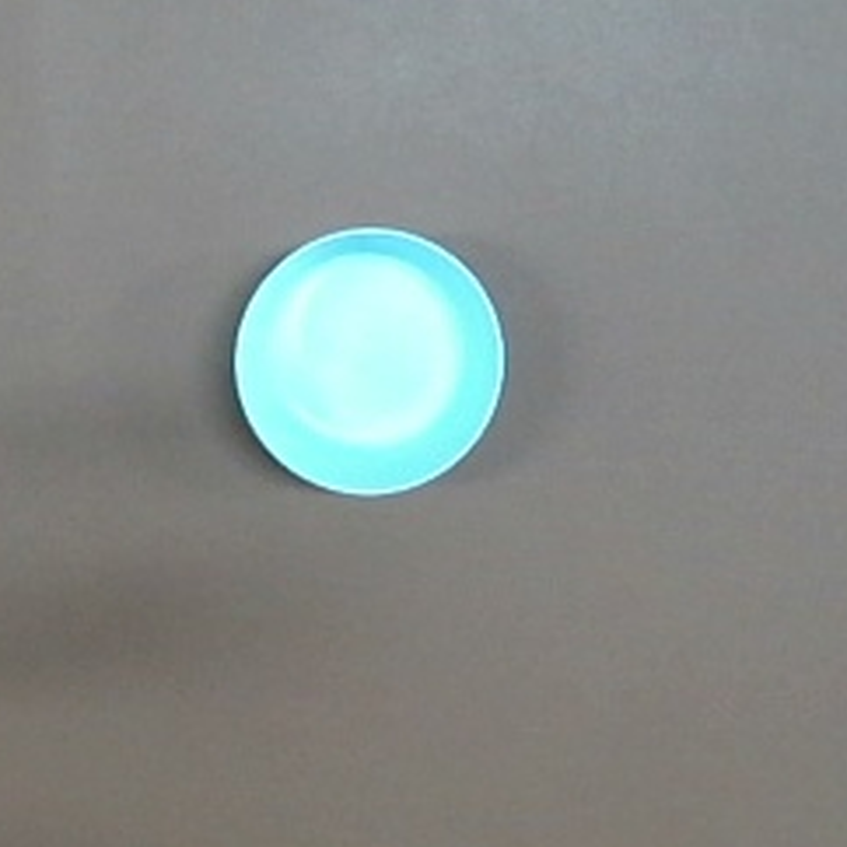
What does the blue bowl located at (365, 362) measure across? Answer in centimeters. approx. 12.4 cm
How far is the blue bowl located at (365, 362) from where the picture was taken? Answer in centimeters. approx. 63.2 cm
